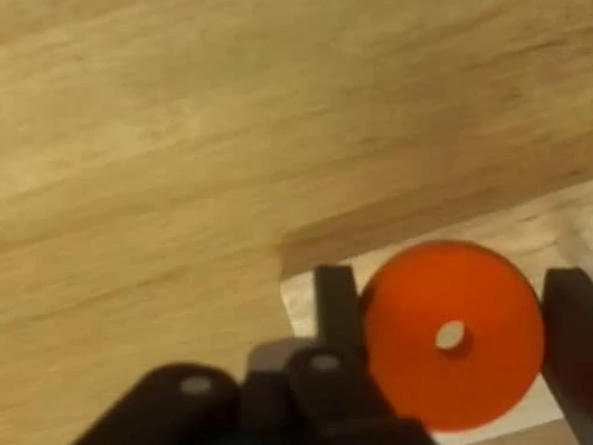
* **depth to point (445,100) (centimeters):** 20.7
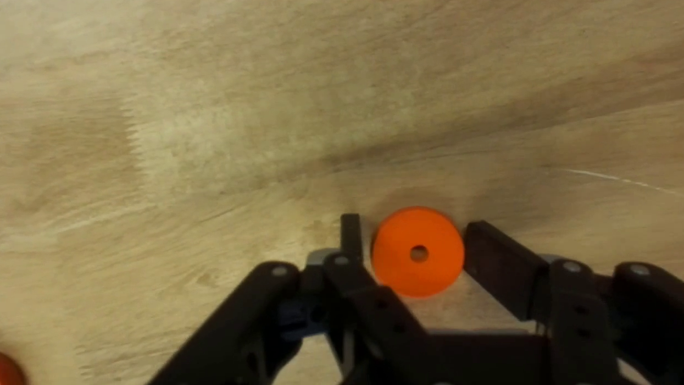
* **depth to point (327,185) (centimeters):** 17.1
